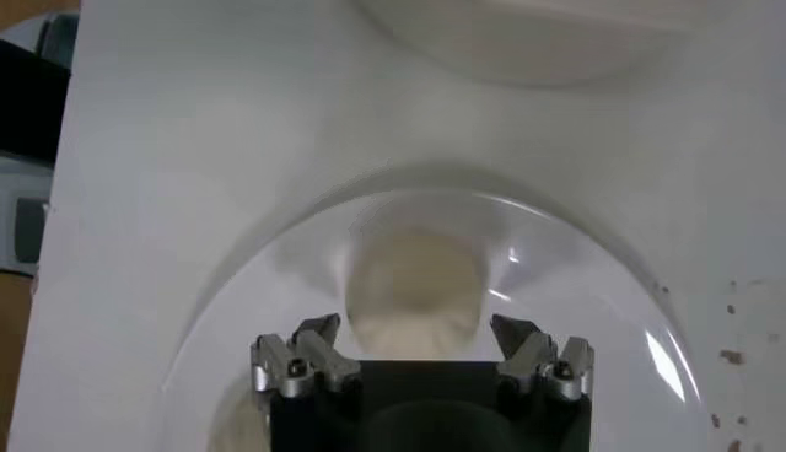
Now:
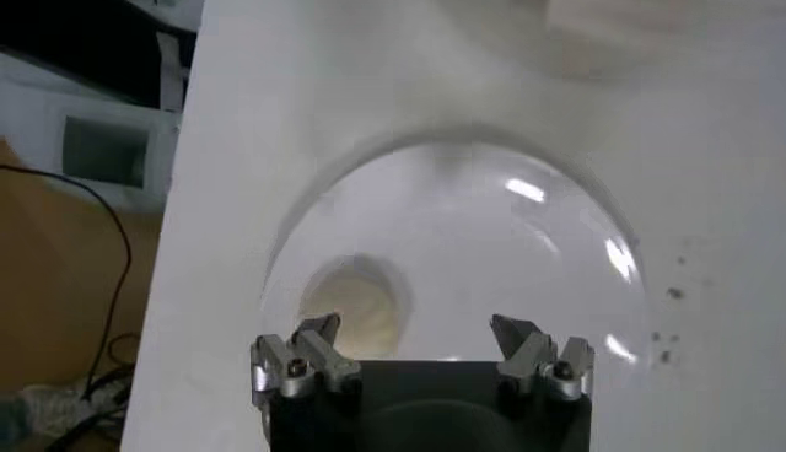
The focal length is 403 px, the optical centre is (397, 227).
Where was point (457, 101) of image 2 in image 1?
[416, 138]
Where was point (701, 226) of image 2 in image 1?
[750, 265]
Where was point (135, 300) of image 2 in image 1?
hidden
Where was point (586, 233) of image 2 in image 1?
[601, 292]
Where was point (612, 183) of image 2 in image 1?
[625, 221]
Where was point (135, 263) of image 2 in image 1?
hidden
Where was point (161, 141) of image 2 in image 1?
hidden
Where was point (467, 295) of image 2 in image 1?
hidden
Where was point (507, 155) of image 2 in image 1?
[485, 201]
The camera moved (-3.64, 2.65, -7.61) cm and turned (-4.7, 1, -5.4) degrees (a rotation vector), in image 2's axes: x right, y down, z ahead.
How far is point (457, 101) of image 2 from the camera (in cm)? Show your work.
Match in image 1: (416, 138)
Lens distortion: small
With the camera's turn undone = (416, 138) rotated by (4.7, -1, 5.4) degrees = (419, 105)
Parallax in x = 419 - 457 = -38 px
Pixels from centre = 419 - 397 = 22 px
Depth = (focal length * move right - pixels from centre * move ahead) / parallax = (403 * (-3.64) - 22 * (-7.61)) / (-38) = (-1466.92 - (-167.42)) / (-38) = -1299.5 / (-38) = 34.2 cm
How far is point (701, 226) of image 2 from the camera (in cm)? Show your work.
Match in image 1: (750, 265)
Lens distortion: small
With the camera's turn undone = (750, 265) rotated by (4.7, -1, 5.4) degrees = (732, 264)
Parallax in y = 264 - 226 = 38 px
Pixels from centre = 264 - 227 = 37 px
Depth = (focal length * move down - pixels from centre * move ahead) / parallax = (403 * 2.65 - 37 * (-7.61)) / 38 = (1067.95 - (-281.57)) / 38 = 1349.52 / 38 = 35.5 cm
